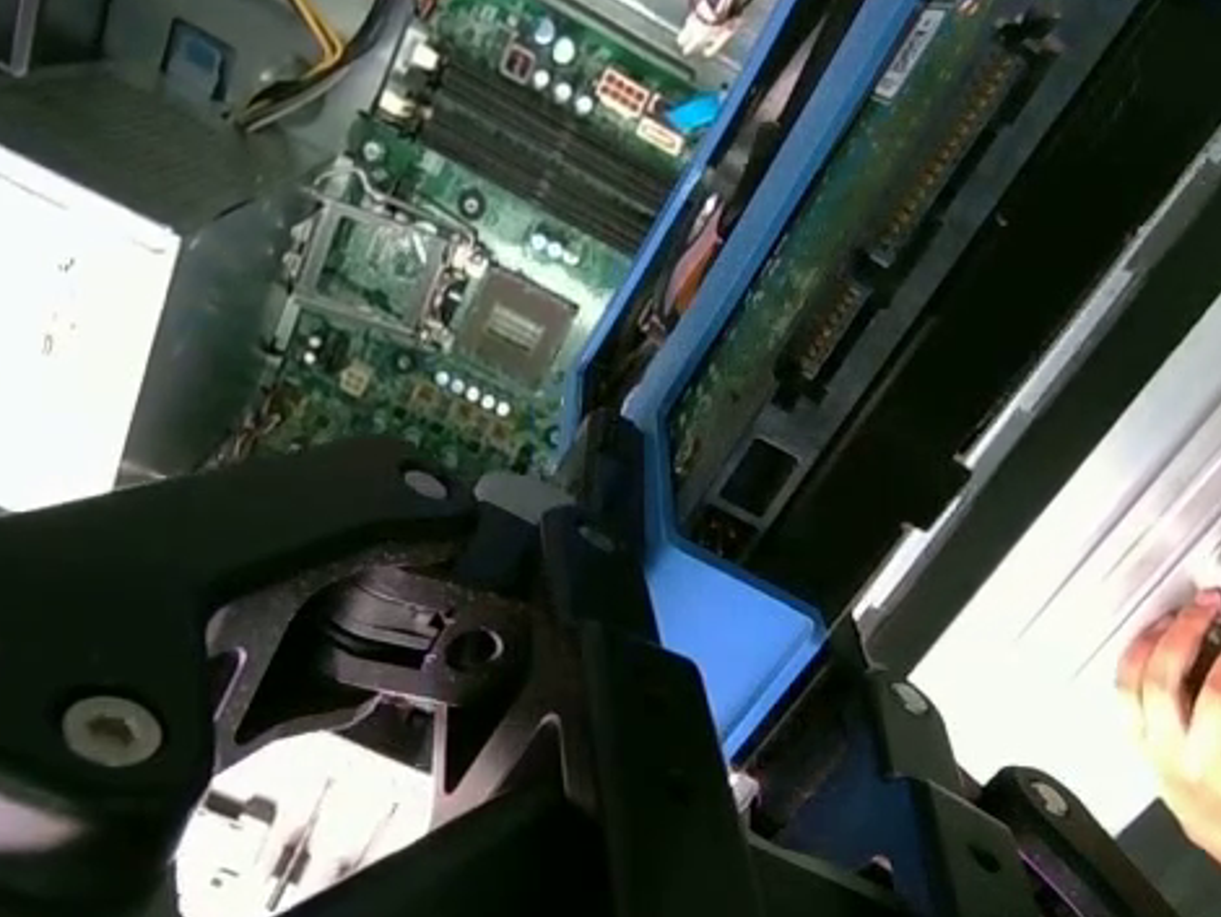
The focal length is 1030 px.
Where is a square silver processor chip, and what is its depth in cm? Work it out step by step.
Pixel: (515, 326)
Edge pixels: (493, 368), (535, 284)
Span in the image = √((535 − 493)² + (368 − 284)²) = 94 px
Physical span ≈ 4.0 cm
Depth = focal length × physical span ÷ span in the image = 1030 × 4.0 ÷ 94 = 43.8 cm
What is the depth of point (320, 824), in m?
0.61
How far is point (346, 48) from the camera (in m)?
0.38
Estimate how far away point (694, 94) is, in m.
0.39
